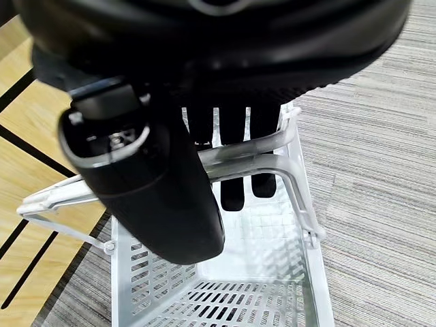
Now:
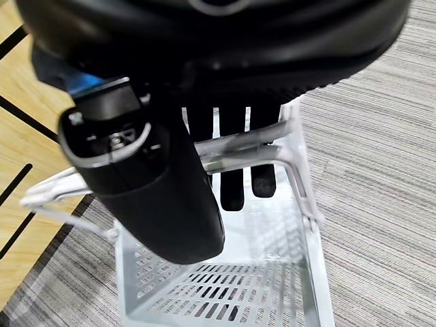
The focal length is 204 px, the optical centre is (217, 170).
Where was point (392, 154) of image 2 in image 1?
[396, 164]
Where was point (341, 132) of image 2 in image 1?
[343, 146]
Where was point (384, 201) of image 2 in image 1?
[396, 210]
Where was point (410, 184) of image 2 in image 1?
[418, 192]
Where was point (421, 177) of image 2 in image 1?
[427, 184]
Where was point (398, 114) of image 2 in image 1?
[394, 125]
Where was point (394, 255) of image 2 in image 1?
[416, 264]
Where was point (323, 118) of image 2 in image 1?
[323, 134]
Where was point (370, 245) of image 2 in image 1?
[390, 257]
